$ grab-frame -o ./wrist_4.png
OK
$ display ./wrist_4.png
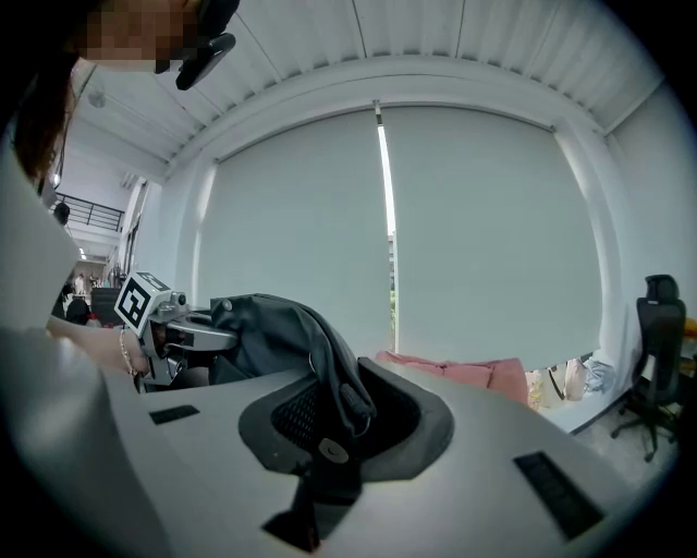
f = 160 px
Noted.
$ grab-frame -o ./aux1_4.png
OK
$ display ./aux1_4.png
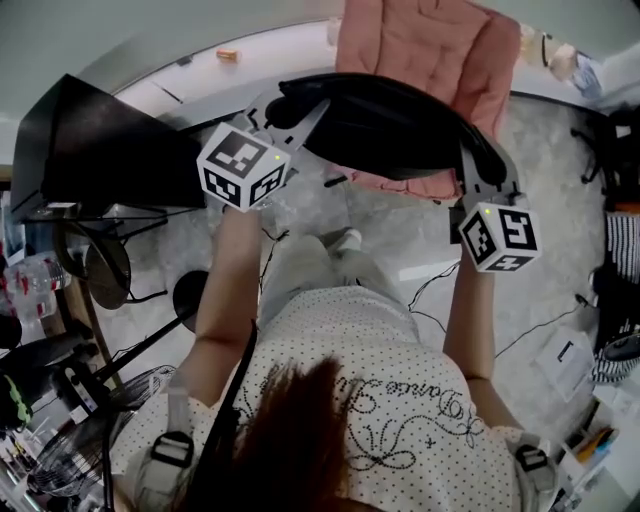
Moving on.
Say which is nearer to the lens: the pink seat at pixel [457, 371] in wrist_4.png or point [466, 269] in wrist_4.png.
the pink seat at pixel [457, 371] in wrist_4.png
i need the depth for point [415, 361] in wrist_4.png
697 mm
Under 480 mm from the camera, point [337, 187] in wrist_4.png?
nope
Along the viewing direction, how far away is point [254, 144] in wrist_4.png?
1186 mm
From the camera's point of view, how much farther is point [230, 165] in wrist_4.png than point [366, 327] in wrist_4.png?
346 mm
